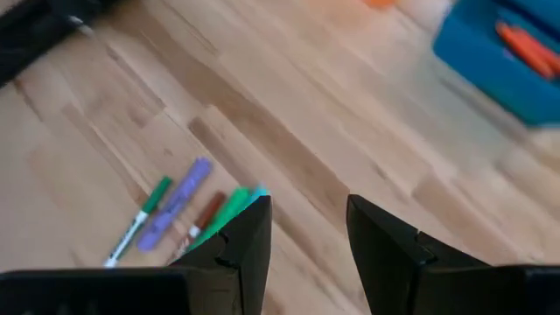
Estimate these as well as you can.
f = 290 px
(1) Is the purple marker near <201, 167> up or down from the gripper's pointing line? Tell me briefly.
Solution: You'd move down.
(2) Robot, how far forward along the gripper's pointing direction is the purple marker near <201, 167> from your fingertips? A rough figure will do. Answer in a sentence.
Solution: The gripper's remaining advance to be level with the purple marker near <201, 167> is 22 cm.
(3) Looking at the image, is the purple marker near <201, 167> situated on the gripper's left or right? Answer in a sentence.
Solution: Relative to the end effector, the purple marker near <201, 167> falls on the left.
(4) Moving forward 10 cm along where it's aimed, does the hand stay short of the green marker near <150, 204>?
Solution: yes
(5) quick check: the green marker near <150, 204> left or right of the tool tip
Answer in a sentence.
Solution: With respect to the fingers, the green marker near <150, 204> is located on the left.
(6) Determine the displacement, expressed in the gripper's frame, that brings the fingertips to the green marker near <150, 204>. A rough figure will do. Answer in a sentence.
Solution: Move the gripper 17 cm to the left, 11 cm down and 20 cm forward.
